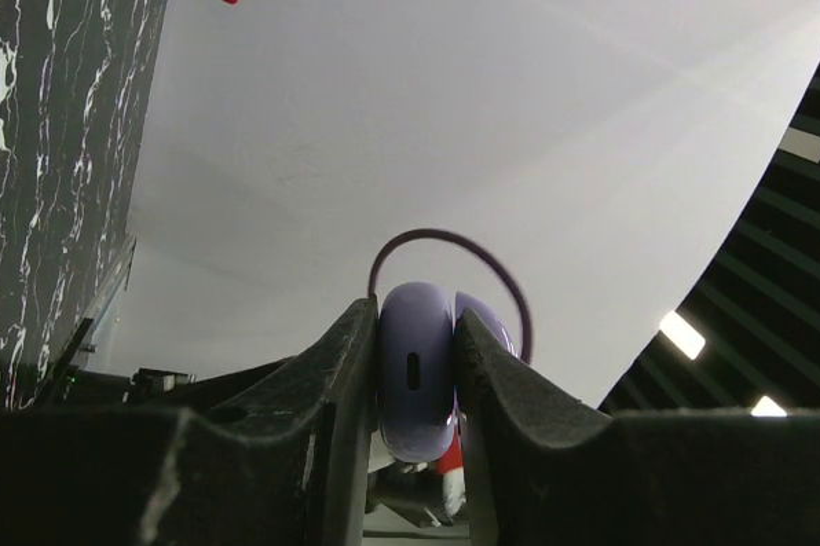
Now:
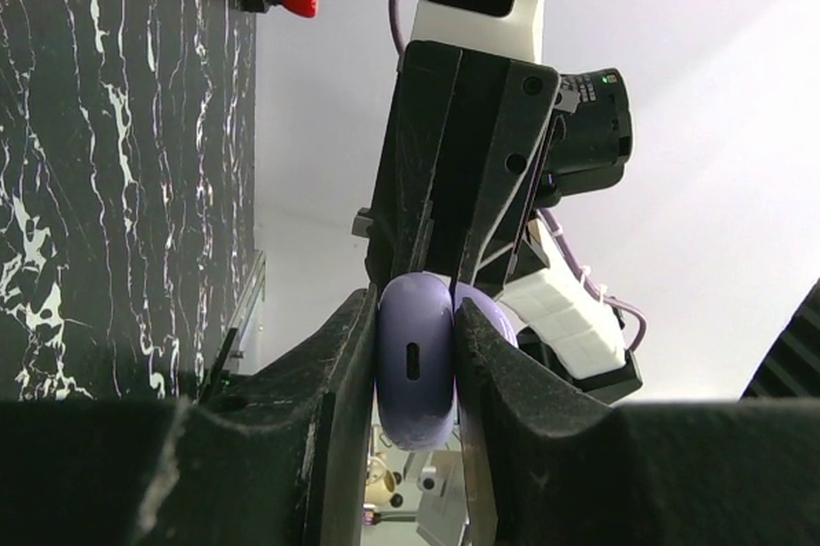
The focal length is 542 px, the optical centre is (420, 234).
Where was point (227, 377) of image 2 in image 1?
[73, 373]
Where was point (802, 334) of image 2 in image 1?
[637, 378]
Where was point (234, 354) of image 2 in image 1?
[85, 347]
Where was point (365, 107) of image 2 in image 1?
[272, 105]
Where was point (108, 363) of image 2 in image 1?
out of view
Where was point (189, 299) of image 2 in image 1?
[45, 284]
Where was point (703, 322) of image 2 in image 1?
[560, 359]
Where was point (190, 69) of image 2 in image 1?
[91, 33]
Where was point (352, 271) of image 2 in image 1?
[231, 270]
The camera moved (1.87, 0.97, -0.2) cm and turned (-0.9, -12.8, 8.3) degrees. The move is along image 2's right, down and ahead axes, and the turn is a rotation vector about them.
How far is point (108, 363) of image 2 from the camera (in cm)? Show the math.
Same point in image 1: out of view, so can't triangulate
Depth by eye ~ 31.7 cm
